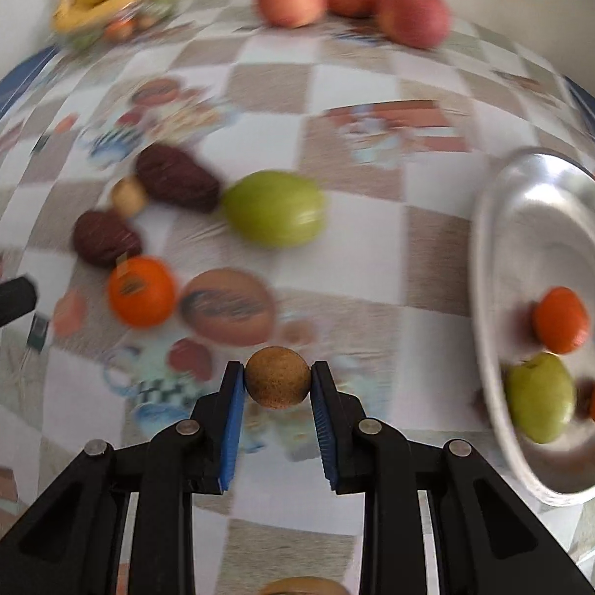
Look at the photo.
In this photo, the way the small brown round fruit at [276, 373] must go, left or right, to reach the metal tray at [515, 244] is right.
The metal tray at [515, 244] is placed, relative to the green fruit at [276, 208], to the right in this shot.
Along the image's vertical axis, the metal tray at [515, 244] is displaced from the small brown round fruit at [276, 373] in this direction: up.
The answer for where the small brown round fruit at [276, 373] is vertically in the image relative to the green fruit at [276, 208] is down.
